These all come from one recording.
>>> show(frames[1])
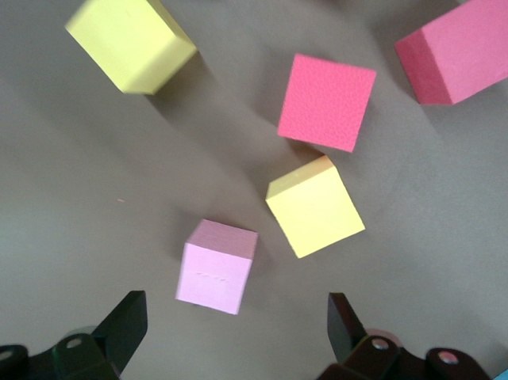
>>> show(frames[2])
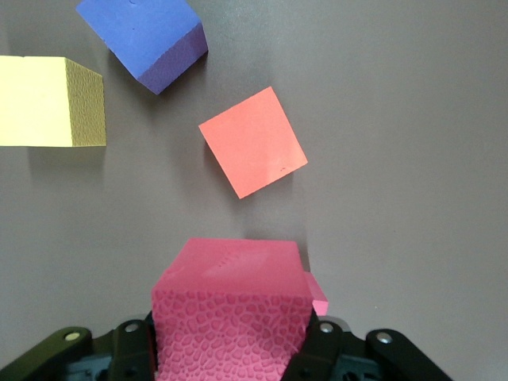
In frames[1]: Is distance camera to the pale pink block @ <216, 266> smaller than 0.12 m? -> no
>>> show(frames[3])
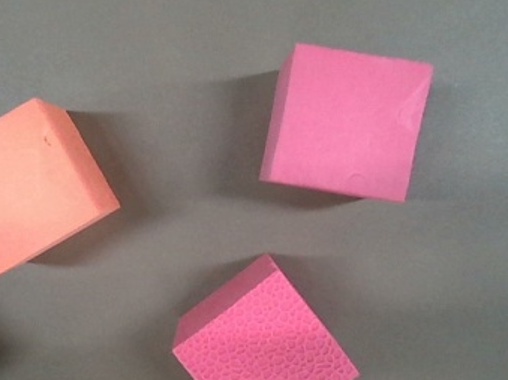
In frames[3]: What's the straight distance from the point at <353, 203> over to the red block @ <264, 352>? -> about 0.103 m
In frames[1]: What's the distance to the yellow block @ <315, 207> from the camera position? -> about 0.251 m
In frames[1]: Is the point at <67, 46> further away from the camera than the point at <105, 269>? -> no
